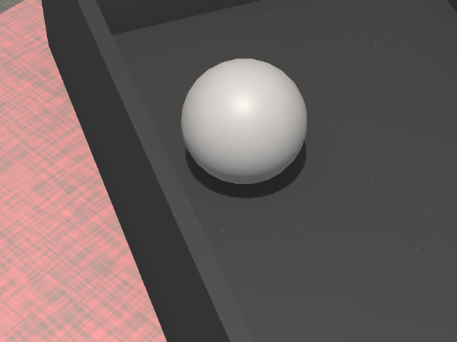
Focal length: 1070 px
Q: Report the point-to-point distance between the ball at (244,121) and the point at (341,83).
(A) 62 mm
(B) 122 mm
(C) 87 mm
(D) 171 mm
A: B
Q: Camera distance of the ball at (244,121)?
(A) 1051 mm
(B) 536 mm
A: B
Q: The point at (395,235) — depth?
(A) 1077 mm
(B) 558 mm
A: B
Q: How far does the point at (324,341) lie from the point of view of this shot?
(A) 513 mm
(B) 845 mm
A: A
